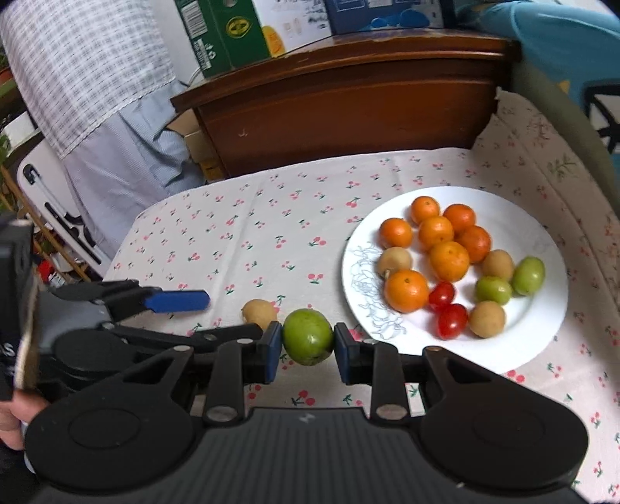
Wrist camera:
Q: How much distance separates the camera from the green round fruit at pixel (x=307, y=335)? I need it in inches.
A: Around 5.2 in.
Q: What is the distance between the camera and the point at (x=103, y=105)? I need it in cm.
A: Around 44.3 cm.
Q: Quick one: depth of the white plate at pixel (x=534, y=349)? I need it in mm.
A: Around 148 mm.
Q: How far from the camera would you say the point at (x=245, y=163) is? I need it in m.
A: Around 0.448 m.
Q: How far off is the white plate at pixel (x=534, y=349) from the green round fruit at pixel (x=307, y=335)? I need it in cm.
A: Around 16.3 cm.
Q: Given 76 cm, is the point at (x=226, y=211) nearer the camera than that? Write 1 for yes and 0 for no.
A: 1
